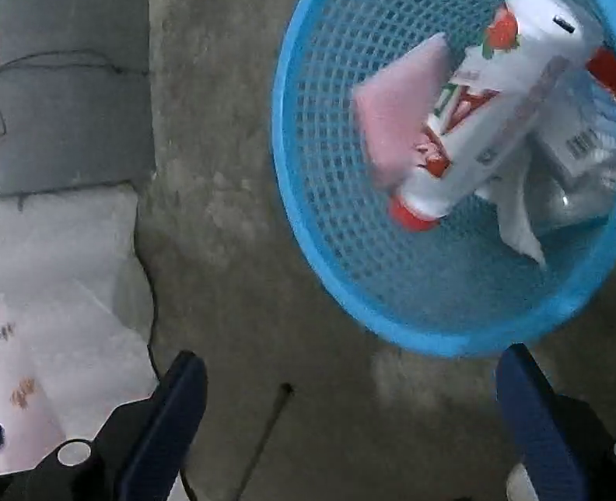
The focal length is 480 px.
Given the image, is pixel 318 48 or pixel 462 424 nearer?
pixel 318 48

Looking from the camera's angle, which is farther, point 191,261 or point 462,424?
point 191,261

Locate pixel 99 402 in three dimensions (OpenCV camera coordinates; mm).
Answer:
(-599, 433, 1231)

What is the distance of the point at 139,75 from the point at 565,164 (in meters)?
1.023

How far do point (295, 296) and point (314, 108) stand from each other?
1.404 ft

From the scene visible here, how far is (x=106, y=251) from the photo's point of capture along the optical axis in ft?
3.972

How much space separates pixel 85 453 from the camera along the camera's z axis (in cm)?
7.6

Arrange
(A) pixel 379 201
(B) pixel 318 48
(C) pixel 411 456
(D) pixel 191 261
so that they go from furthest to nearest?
(D) pixel 191 261 → (C) pixel 411 456 → (A) pixel 379 201 → (B) pixel 318 48

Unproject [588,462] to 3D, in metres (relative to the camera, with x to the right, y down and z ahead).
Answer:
(0.048, 0.038, 0.067)

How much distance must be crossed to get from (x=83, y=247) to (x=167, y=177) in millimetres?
345

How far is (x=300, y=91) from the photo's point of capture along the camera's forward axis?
1.003ft

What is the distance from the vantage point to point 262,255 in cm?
76.1

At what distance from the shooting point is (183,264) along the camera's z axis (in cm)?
103.4

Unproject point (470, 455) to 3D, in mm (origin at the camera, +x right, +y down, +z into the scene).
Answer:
(185, 241, 501)

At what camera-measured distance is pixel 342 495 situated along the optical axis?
71.3 cm

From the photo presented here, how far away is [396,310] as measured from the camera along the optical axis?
0.911 ft

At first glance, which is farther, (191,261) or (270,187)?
(191,261)

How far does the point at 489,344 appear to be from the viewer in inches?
8.62

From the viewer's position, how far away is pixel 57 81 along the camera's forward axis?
3.009ft

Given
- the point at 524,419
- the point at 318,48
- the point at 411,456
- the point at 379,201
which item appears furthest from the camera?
the point at 411,456

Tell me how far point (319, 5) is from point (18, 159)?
88.9 centimetres

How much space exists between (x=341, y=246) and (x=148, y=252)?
3.317 ft

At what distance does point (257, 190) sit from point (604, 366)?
0.551 metres
